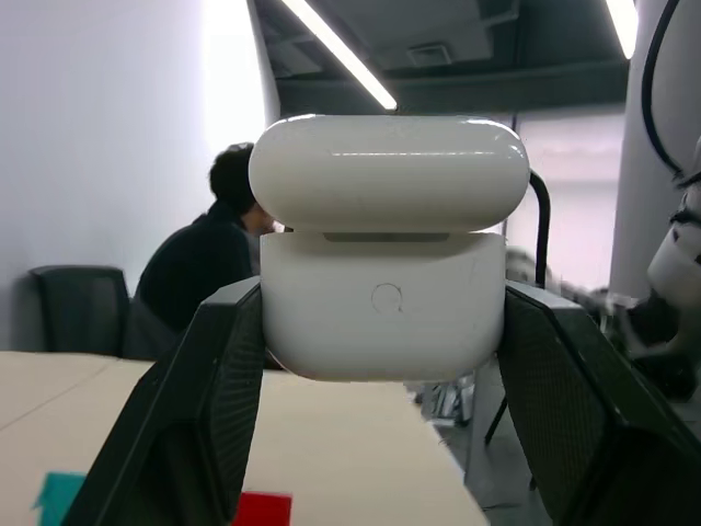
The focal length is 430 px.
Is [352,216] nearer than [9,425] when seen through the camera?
Yes

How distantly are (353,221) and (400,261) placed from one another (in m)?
0.01

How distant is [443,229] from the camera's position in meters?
0.08

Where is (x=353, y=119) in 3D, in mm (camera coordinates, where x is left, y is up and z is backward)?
(-1, 27, -79)

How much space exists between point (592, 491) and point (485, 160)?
0.180 feet

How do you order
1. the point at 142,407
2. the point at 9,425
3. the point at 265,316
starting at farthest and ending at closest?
the point at 9,425 → the point at 265,316 → the point at 142,407

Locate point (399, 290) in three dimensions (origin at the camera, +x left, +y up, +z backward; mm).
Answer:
(-10, -5, -85)

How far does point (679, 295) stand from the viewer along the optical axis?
0.919ft

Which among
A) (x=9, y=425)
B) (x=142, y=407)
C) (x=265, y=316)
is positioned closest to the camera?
(x=142, y=407)

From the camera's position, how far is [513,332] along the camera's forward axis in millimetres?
87

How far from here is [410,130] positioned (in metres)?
0.08

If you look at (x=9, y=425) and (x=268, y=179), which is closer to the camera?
(x=268, y=179)

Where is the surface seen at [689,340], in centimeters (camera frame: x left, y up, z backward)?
(-22.9, -5.0, -28.0)

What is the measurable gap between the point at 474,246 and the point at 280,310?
1.61 inches

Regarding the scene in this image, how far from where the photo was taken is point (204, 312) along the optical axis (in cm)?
7.7

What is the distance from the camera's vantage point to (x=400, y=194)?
7.6 cm

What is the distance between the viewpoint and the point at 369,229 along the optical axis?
0.08m

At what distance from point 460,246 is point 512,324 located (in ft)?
0.07

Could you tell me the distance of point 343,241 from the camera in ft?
0.28

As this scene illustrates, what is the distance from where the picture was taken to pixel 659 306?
11.53 inches

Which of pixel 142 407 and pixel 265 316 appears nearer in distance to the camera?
pixel 142 407

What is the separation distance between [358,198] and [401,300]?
23 mm
